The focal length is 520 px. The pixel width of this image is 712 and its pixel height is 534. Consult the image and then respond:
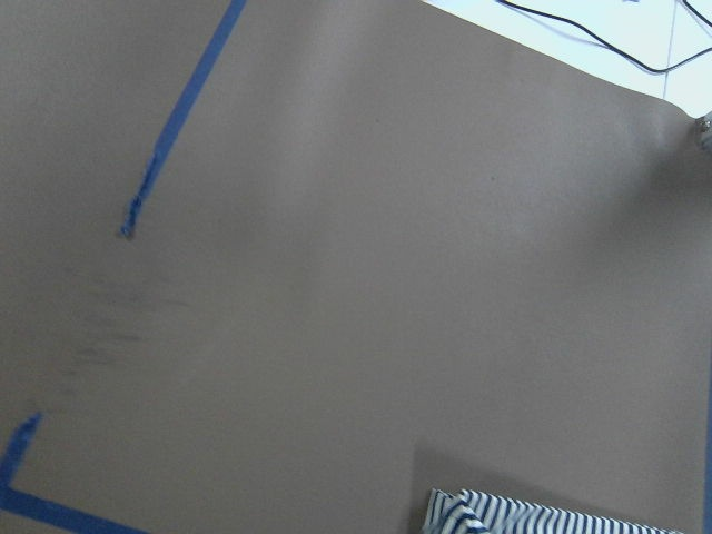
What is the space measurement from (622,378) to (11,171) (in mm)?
401

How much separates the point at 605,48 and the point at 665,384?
0.402m

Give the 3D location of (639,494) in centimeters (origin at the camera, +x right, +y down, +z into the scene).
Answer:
(17.4, 13.9, 31.8)

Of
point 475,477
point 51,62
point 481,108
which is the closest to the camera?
point 475,477

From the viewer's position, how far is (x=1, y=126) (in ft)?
1.021

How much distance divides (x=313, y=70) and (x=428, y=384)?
22.8 cm

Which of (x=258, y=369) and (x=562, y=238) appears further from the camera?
(x=562, y=238)

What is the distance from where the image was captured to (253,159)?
33.6 centimetres

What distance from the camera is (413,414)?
307mm

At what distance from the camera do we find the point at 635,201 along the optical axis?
1.258 ft

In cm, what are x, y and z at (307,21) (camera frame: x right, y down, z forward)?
(-3.5, -18.0, 37.5)

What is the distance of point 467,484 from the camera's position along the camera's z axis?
0.301m

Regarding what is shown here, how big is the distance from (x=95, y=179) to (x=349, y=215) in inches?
6.16

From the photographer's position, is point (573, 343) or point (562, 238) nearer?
point (573, 343)

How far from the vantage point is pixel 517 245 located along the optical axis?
1.162 feet

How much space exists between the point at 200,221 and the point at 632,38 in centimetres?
54.3

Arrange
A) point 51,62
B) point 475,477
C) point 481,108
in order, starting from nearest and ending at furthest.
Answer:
point 475,477 → point 51,62 → point 481,108

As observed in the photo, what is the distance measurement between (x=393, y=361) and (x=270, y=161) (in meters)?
0.150

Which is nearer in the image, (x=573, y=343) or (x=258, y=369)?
(x=258, y=369)

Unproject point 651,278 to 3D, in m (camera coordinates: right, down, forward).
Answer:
(0.209, 0.006, 0.366)

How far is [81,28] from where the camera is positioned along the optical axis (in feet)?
1.115

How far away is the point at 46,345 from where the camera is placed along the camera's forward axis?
280 mm

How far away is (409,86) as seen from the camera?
1.233 feet
